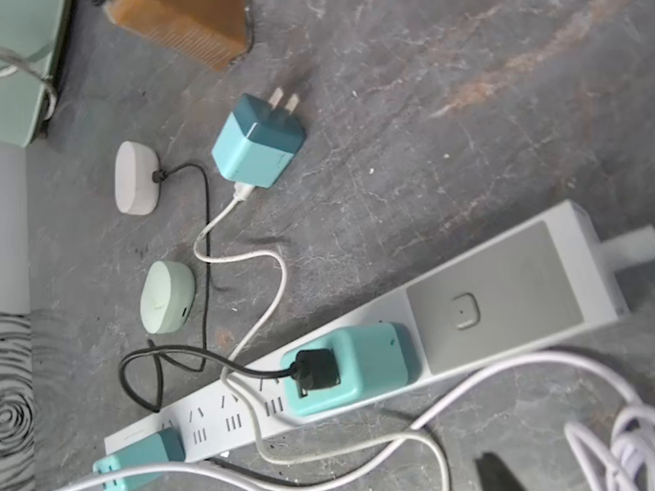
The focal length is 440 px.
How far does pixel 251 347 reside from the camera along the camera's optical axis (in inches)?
12.17

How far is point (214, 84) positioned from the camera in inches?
16.71

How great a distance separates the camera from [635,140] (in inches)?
7.15

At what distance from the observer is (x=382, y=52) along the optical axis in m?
0.282

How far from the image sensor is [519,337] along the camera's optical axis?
16.8 cm

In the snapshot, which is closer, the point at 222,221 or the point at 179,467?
the point at 179,467

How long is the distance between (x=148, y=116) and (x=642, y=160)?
465 millimetres

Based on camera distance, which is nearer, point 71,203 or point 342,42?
point 342,42

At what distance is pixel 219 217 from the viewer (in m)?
0.365

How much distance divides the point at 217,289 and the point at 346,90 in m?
0.167

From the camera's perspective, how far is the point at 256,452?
10.98 inches

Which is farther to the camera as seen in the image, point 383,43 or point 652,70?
point 383,43

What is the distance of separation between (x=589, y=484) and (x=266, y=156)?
0.802 feet

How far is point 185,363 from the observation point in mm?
349

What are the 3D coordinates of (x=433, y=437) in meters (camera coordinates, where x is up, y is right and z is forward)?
(-0.091, 0.055, 0.212)

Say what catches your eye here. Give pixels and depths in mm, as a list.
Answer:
- teal charger (341, 368): 186 mm
- white power strip (492, 297): 181 mm

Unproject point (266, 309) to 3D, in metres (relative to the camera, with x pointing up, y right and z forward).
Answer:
(-0.043, -0.041, 0.310)

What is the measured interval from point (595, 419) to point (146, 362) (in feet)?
1.135
